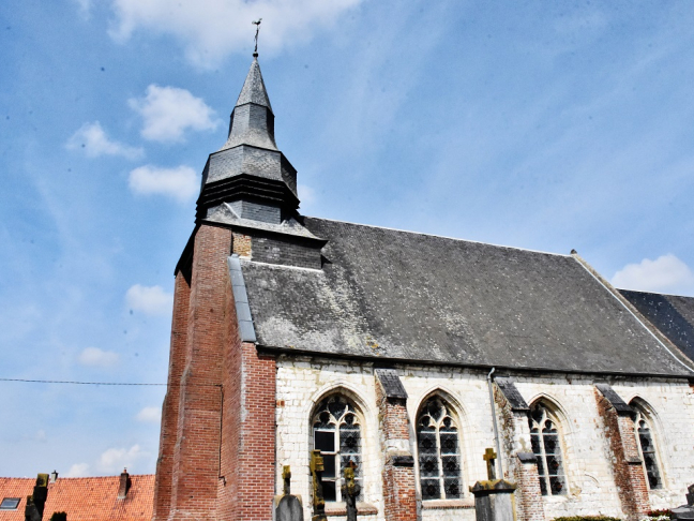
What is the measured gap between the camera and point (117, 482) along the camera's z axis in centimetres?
2923

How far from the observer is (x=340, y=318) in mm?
14385

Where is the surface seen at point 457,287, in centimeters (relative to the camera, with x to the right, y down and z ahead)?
(344, 85, 1806)

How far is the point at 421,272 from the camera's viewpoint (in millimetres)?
18120

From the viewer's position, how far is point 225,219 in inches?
615

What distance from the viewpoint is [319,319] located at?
14.0 m

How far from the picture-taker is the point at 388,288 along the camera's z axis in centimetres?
1658

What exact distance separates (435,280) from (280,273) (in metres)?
5.26

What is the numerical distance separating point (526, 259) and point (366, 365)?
33.6ft

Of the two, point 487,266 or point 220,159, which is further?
point 487,266

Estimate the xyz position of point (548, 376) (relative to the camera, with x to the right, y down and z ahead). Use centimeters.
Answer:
(540, 311, 1557)

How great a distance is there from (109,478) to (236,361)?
21.3 metres

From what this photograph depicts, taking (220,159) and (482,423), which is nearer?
(482,423)

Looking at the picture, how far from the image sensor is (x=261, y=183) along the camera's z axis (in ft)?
54.0

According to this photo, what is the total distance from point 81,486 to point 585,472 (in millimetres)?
24754

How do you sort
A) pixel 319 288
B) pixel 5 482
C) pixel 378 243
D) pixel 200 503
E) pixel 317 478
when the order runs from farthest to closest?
pixel 5 482, pixel 378 243, pixel 319 288, pixel 200 503, pixel 317 478

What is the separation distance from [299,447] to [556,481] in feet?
23.4

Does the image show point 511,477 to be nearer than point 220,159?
Yes

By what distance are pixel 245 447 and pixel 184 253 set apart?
734 centimetres

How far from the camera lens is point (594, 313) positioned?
63.7 ft

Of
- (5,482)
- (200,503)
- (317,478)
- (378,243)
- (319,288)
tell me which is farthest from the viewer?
(5,482)

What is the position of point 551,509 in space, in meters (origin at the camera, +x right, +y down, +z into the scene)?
(4.98, 6.07, 14.18)

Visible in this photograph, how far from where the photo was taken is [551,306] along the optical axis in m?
18.9
